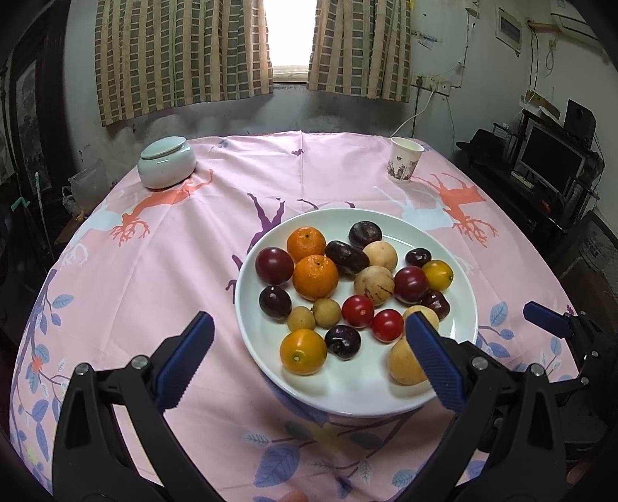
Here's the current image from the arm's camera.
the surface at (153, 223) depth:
33.6 cm.
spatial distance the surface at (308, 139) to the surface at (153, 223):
44.4 cm.
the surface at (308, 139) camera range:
59.6 cm.
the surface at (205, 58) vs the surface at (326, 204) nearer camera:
The surface at (326, 204).
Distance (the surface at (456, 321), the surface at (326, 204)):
25.7 cm.
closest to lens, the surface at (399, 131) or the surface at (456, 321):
The surface at (456, 321).
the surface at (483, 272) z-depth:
27.8 cm.
